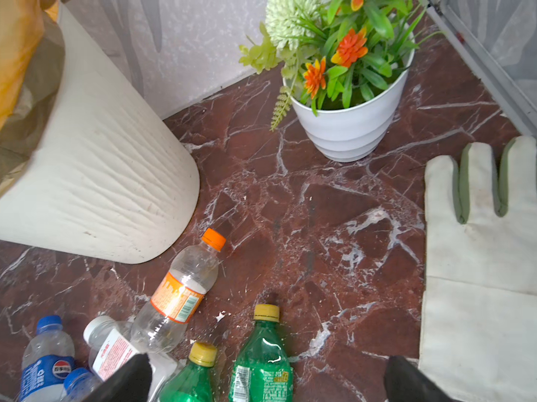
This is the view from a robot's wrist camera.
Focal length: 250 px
the white flower pot at [346, 133] offset left or right = 92 millimeters to the right
gripper tip distance to the orange-label bottle at [175, 300] = 240 millimeters
TCP to the Pepsi bottle at [47, 361] along tool axis = 177 millimeters
